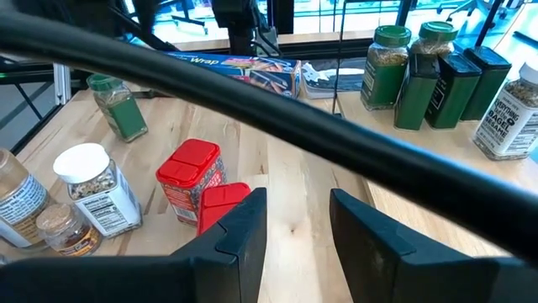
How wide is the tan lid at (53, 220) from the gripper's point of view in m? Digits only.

0.036

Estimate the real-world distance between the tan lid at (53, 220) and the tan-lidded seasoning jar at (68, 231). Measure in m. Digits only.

0.018

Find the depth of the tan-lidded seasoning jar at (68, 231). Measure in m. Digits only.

0.272

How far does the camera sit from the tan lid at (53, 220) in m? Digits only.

0.267

